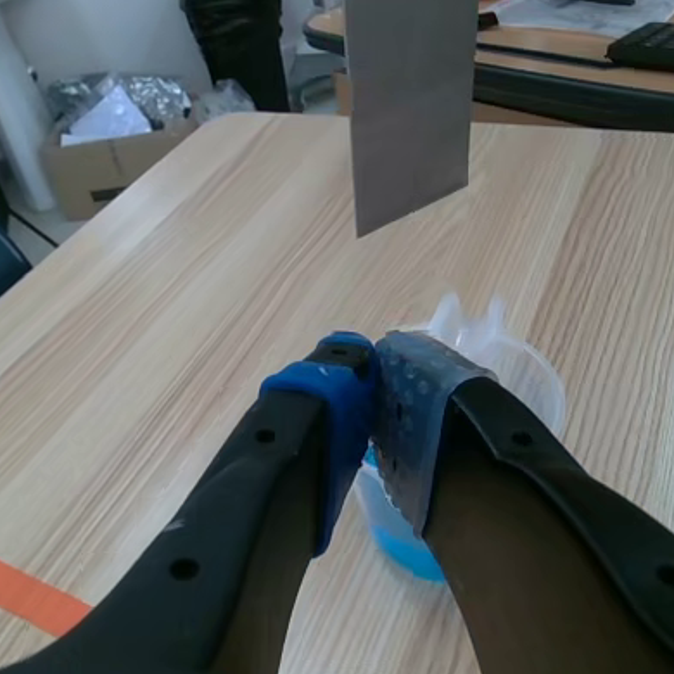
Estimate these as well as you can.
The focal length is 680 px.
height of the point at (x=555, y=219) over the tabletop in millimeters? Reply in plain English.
Its height is 0 mm.
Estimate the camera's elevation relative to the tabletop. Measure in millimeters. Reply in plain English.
It's 284 mm up.
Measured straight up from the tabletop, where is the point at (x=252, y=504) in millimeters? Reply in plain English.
Its height is 220 mm.
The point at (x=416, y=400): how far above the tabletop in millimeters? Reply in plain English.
Its height is 201 mm.
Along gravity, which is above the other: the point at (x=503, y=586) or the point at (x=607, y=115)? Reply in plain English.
The point at (x=503, y=586) is higher.
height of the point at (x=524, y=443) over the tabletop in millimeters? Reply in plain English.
It's 208 mm up.
